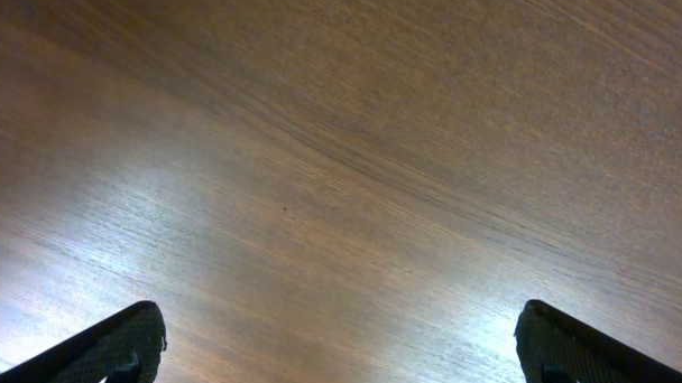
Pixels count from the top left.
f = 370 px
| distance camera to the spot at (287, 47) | 277 mm. |
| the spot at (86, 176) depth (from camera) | 330 mm. |
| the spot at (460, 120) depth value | 283 mm. |
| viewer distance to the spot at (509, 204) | 301 mm. |
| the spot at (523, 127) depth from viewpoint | 280 mm. |
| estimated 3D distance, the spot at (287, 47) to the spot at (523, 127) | 192 mm. |
